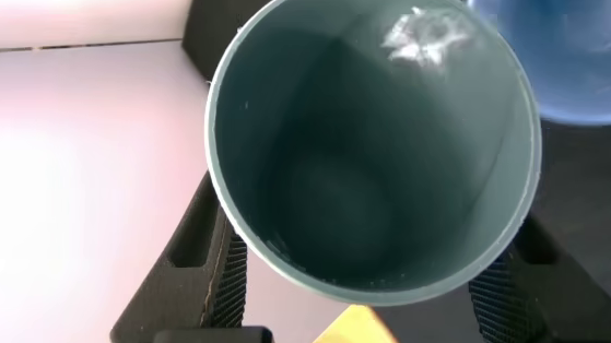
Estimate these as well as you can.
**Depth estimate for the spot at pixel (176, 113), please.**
Somewhere near 40.3 cm.

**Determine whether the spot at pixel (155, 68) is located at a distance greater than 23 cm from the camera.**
yes

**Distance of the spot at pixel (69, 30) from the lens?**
The spot at pixel (69, 30) sits about 37.1 cm away.

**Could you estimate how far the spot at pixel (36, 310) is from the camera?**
Estimated at 26.2 cm.

